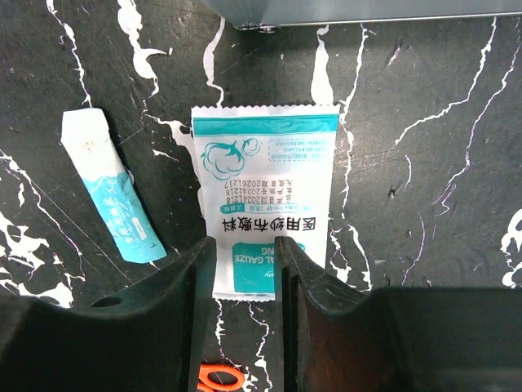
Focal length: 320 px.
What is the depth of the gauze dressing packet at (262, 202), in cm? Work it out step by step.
True size ≈ 5.7 cm
Endpoints: (205, 204), (329, 201)
Apparent size = √((329 − 205)² + (204 − 201)²) = 124 px
Distance = focal length × true size ÷ apparent size = 320 × 5.7 ÷ 124 = 14.7 cm
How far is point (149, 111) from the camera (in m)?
0.129
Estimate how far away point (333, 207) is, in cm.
15.1
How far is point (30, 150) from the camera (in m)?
0.135
